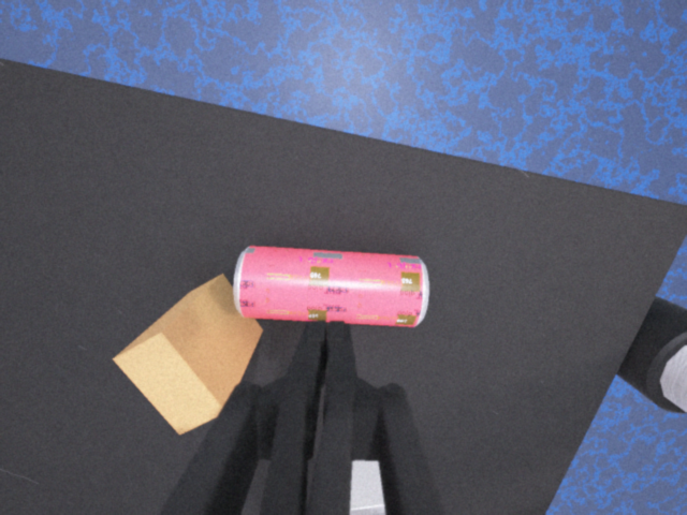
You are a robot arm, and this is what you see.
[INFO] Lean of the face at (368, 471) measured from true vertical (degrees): 0
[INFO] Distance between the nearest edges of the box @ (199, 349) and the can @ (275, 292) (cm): 1.0
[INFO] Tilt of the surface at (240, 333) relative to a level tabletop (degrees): 90
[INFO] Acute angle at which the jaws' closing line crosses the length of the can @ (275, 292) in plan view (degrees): 3
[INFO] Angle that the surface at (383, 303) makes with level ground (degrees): 0
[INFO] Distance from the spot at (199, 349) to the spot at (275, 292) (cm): 5.7
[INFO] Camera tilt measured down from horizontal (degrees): 74
